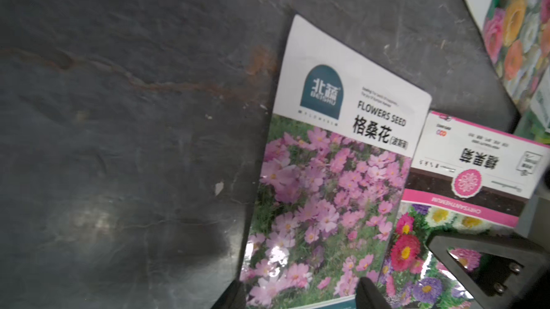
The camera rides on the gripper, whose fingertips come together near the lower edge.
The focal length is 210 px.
Q: Which way should the end effector shift to line up with the chrysanthemum seed packet at (461, 175), left or right?
A: Right.
Q: The chrysanthemum seed packet at (461, 175): how far above or below the gripper axis, as the wrist camera sees it?
A: Up: 1.4cm.
Q: What is the remaining forward travel for the fingers to reach the chrysanthemum seed packet at (461, 175)?
A: 8.4cm.
